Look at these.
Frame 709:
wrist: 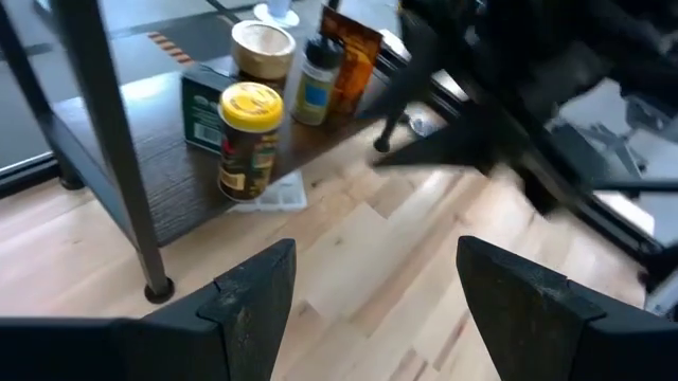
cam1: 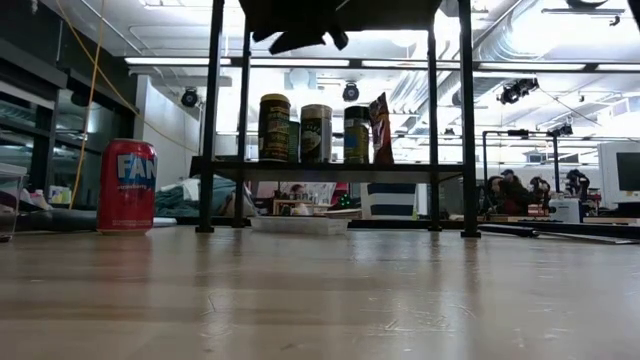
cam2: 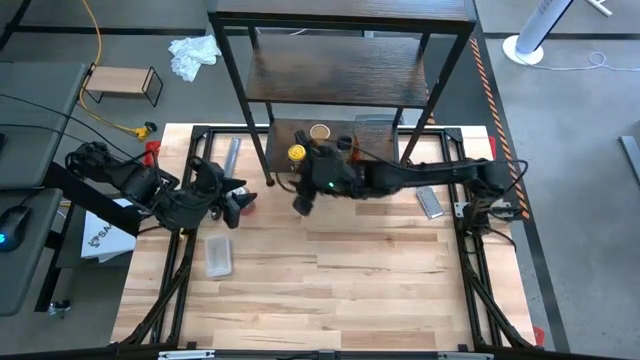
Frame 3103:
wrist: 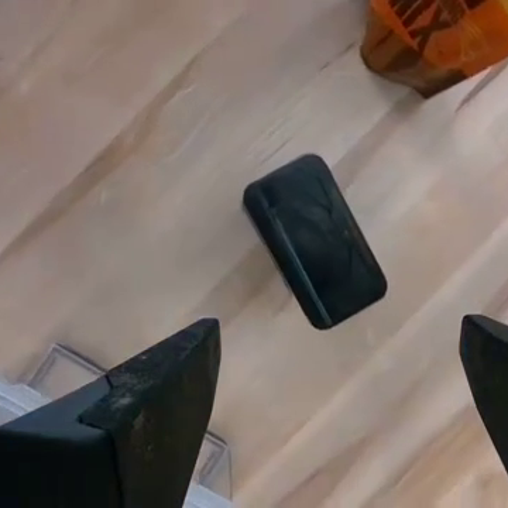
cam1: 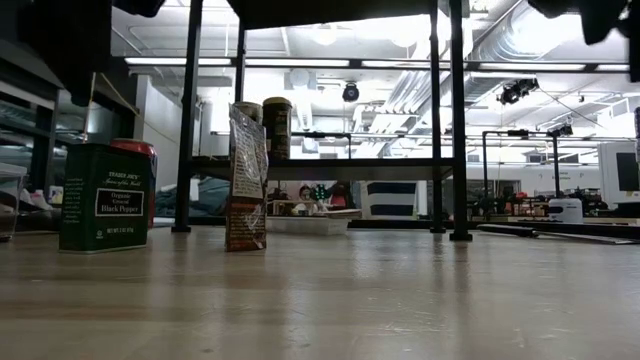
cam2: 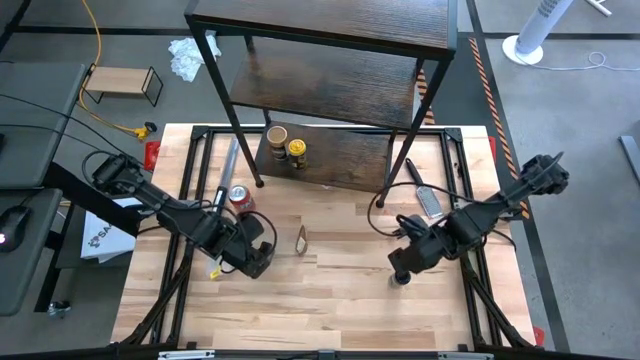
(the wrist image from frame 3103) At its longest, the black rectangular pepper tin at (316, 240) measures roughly 5.8cm.
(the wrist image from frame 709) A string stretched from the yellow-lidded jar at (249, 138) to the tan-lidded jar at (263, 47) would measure 9.9cm.
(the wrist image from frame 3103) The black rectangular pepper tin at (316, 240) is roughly 3.1cm across.
